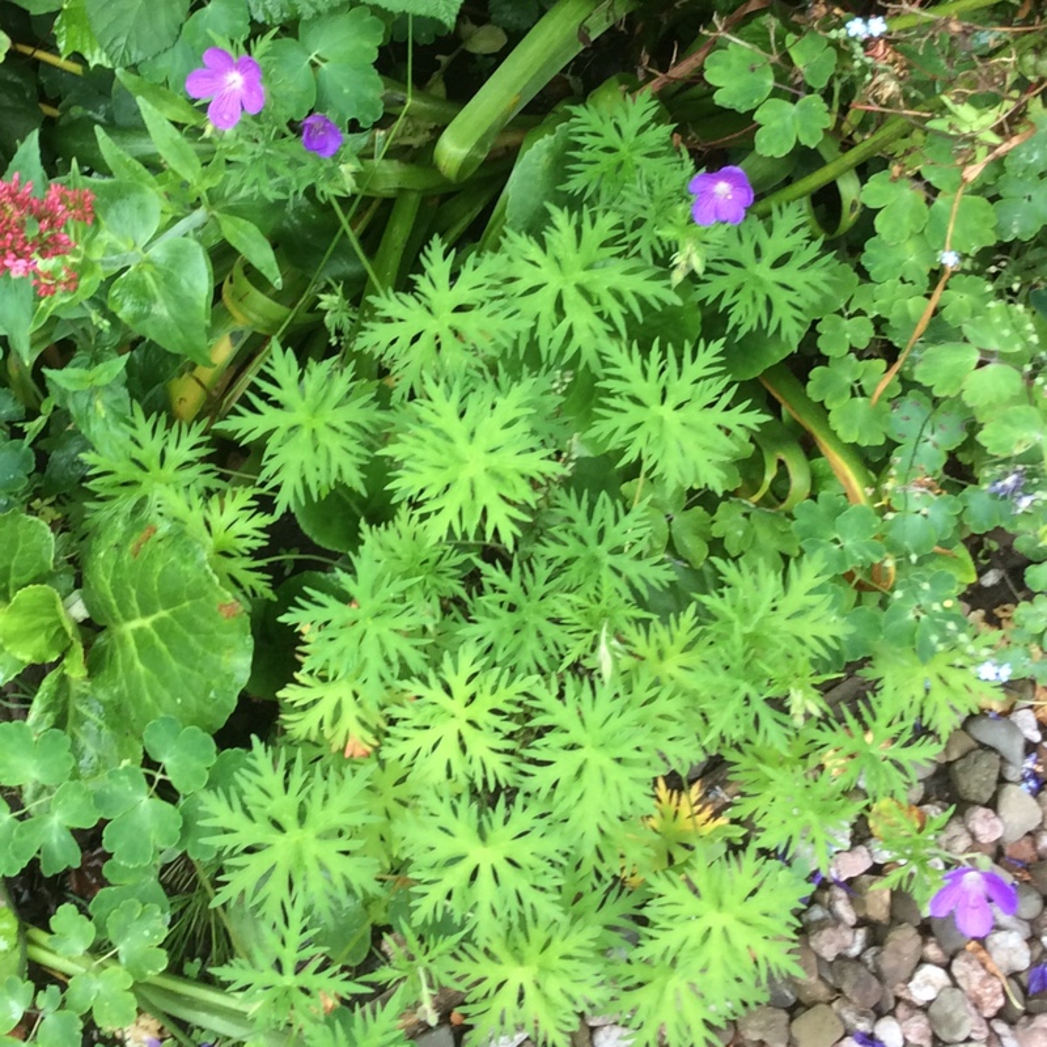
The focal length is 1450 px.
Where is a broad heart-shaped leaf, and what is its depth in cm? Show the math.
Position in the image: (162, 628)
Edges: (126, 524), (207, 730)
Span in pixels = √((207 − 126)² + (730 − 524)²) = 221 px
Real span ≈ 8.2 cm
Distance from the camera = focal length × real span / span in pixels = 1450 × 8.2 / 221 = 53.8 cm
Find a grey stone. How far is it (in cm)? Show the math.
Position in the image: (978, 984)
Edges: (957, 954), (997, 1013)
Span in pixels = √((997 − 957)² + (1013 − 954)²) = 71 px
Real span ≈ 2.8 cm
Distance from the camera = focal length × real span / span in pixels = 1450 × 2.8 / 71 = 57.2 cm
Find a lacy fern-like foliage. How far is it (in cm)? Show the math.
Position in the image: (291, 835)
Edges: (210, 793), (376, 886)
Span in pixels = √((376 − 210)² + (886 − 793)²) = 190 px
Real span ≈ 6.3 cm
Distance from the camera = focal length × real span / span in pixels = 1450 × 6.3 / 190 = 48.1 cm
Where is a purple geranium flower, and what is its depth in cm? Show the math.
Position in the image: (974, 899)
Edges: (931, 903), (1017, 897)
Span in pixels = √((1017 − 931)² + (903 − 897)²) = 86 px
Real span ≈ 3.1 cm
Distance from the camera = focal length × real span / span in pixels = 1450 × 3.1 / 86 = 52.3 cm
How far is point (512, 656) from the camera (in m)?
0.498
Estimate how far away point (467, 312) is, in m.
0.506
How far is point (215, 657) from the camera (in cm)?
53.3
